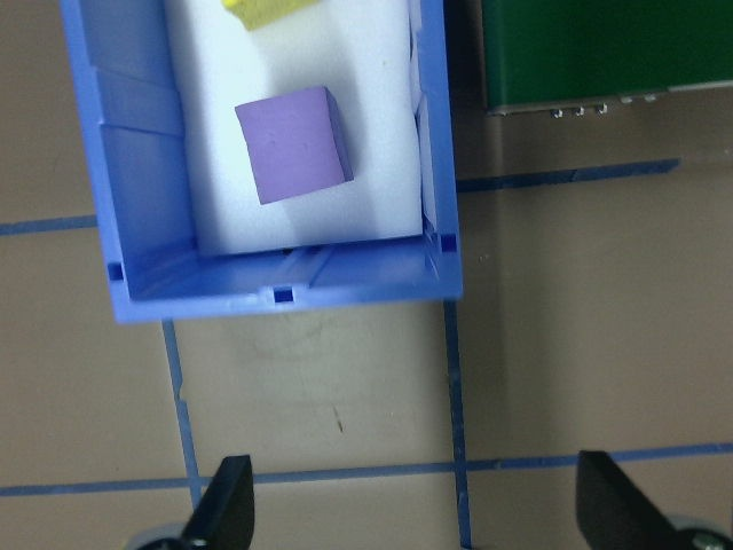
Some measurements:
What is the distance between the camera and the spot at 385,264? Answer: 34.4 centimeters.
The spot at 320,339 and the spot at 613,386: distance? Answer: 24.7 centimeters.
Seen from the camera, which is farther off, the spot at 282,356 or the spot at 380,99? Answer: The spot at 282,356.
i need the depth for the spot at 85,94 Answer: 28.7 centimeters.
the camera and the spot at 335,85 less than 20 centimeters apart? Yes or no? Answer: No.
